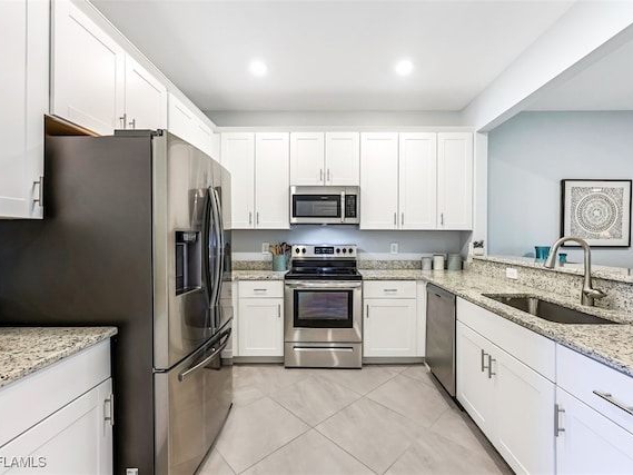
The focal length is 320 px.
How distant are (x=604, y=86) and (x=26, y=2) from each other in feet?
13.8

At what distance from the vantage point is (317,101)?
3421 millimetres

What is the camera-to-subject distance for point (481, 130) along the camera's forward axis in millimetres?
3251

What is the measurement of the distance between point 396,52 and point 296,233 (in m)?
2.06

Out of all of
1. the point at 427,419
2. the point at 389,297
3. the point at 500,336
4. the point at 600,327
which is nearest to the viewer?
the point at 600,327

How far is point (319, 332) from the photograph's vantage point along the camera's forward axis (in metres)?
3.09

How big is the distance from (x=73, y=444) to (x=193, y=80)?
2817 millimetres

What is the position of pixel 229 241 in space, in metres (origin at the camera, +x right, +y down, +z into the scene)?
(-0.63, 0.03, 2.38)

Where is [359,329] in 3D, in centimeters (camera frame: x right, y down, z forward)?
(42, 89, 310)

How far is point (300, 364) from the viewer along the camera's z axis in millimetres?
3101

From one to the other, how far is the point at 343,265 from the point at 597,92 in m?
3.03

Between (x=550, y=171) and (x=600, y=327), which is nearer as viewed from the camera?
(x=600, y=327)

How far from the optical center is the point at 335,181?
134 inches

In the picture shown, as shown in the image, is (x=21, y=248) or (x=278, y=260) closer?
(x=21, y=248)

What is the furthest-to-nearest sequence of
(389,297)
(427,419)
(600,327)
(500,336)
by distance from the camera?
(389,297) → (427,419) → (500,336) → (600,327)

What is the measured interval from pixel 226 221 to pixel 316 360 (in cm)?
165

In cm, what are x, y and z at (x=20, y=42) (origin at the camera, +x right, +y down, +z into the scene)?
(-115, -76, 129)

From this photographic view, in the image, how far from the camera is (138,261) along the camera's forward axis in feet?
4.82

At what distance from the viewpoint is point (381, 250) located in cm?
375

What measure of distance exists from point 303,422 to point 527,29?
10.1 ft

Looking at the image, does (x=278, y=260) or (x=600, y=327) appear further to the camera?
(x=278, y=260)

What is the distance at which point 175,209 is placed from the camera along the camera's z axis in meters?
1.55

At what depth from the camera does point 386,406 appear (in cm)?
242
